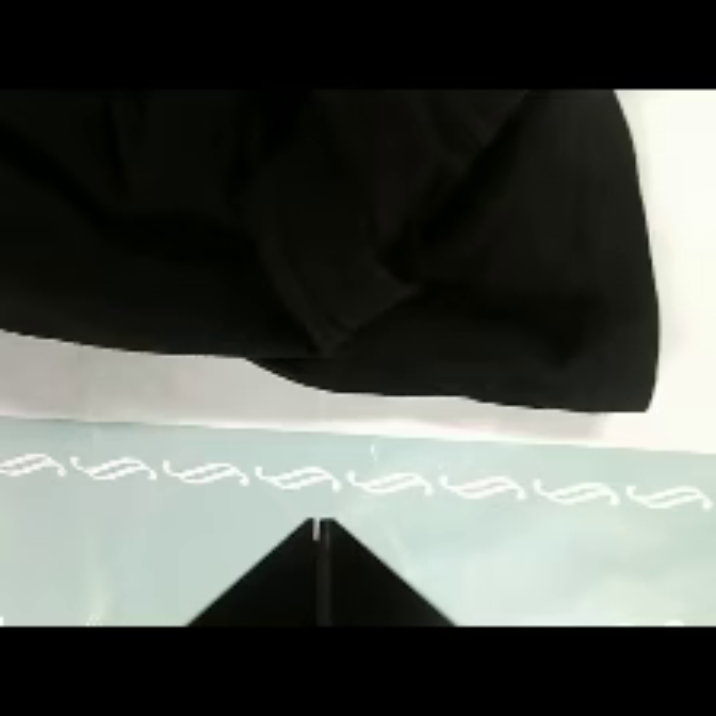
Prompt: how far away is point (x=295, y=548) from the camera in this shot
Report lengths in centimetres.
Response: 17.1

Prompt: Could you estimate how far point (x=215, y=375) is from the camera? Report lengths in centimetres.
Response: 28.1

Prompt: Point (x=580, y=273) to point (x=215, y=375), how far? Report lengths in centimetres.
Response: 13.7

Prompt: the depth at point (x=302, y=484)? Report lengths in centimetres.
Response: 29.4

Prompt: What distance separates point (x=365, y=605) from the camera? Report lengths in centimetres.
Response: 13.8

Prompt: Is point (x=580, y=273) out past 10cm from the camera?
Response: Yes

